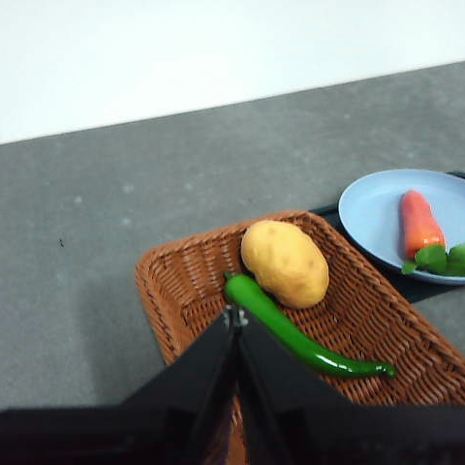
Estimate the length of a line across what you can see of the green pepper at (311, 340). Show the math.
True size ≈ 14.0 cm
Edges: (225, 288), (367, 375)
Size in the image = √((367 − 225)² + (375 − 288)²) = 167 px
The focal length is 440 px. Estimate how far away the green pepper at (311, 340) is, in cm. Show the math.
Distance from the camera = focal length × true size ÷ size in the image = 440 × 14.0 ÷ 167 = 36.9 cm
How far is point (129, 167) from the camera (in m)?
0.643
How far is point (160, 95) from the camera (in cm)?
75.2
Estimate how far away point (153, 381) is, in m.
0.088
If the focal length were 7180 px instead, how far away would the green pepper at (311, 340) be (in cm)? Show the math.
Distance from the camera = focal length × true size ÷ size in the image = 7180 × 14.0 ÷ 167 = 601.9 cm
